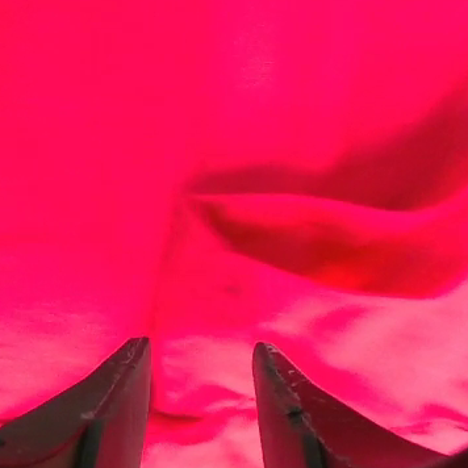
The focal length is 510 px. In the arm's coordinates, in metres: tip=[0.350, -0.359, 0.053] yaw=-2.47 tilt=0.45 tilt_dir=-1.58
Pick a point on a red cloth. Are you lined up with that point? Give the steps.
Red cloth: pixel (50, 166)
Where the gripper would land: (179, 309)
Offset right in the image ~ -0.035 m
Offset up in the image ~ 0.051 m
Image right, in the arm's axes = (cos(yaw), sin(yaw)) = (cos(-2.47), sin(-2.47)) = (-0.783, -0.622)
Image up, in the arm's axes = (-sin(yaw), cos(yaw)) = (0.622, -0.783)
Move = offset right * image right + offset up * image up = -0.035 * (-0.783, -0.622) + 0.051 * (0.622, -0.783) = (0.059, -0.018) m
Target = tip + move = (0.350, -0.359) + (0.059, -0.018) = (0.409, -0.377) m
Distance to move = sqrt(0.059**2 + (-0.018)**2) = 0.062 m
Lined up (within 0.02 m)? 0.062 >= 0.02, so no
